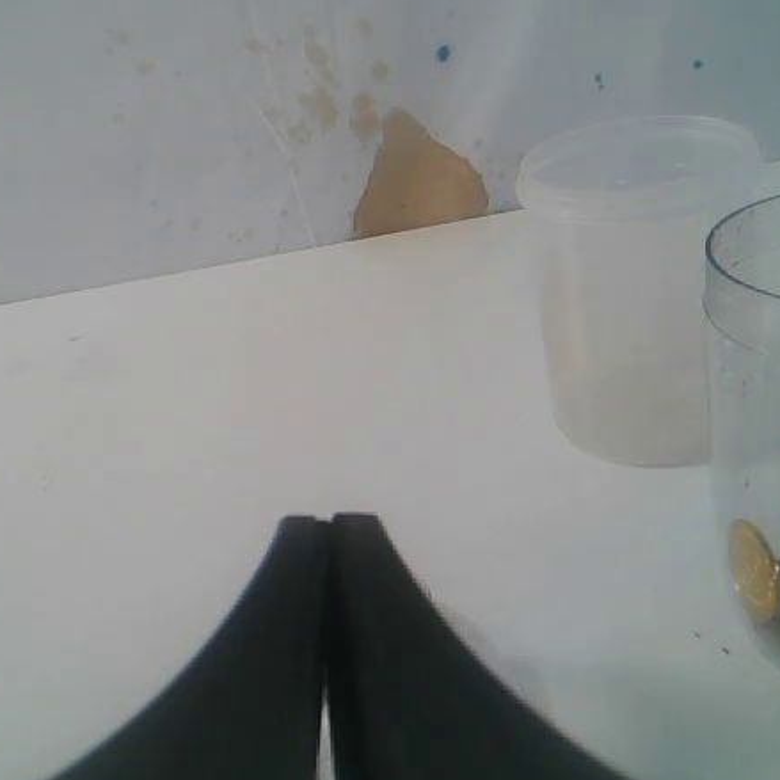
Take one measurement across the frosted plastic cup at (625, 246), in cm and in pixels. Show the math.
Real size: about 15.7 cm
Opposite edges: (588, 452), (649, 118)
Size in the image = sqrt((649 - 588)^2 + (452 - 118)^2) = 340 px
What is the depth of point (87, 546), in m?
0.432
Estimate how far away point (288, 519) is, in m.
0.417
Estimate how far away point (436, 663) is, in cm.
7.9
